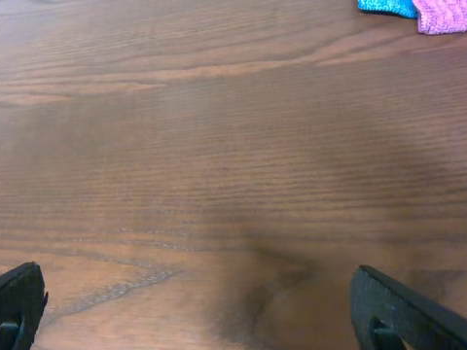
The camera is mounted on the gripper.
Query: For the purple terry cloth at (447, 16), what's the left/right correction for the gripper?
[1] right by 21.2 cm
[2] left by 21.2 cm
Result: 1
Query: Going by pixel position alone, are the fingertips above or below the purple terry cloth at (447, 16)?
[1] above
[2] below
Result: 2
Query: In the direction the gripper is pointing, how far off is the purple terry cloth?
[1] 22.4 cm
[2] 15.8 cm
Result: 1
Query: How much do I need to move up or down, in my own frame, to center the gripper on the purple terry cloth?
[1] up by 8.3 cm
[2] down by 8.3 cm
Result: 1
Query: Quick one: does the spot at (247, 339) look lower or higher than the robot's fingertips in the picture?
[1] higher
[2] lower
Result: 2
